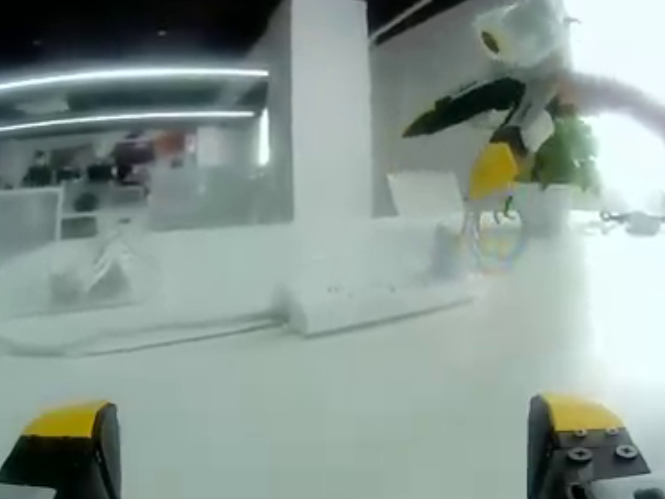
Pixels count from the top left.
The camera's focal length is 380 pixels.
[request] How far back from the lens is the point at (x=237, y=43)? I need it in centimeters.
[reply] 361.6 centimeters.
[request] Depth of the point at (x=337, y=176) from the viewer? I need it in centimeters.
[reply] 293.9 centimeters.
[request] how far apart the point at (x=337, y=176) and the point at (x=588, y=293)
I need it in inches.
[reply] 104.3 inches.
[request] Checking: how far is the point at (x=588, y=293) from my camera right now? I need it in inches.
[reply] 14.8 inches.
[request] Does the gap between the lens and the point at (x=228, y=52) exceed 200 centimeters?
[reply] Yes.
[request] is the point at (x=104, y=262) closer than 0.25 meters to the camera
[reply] No.
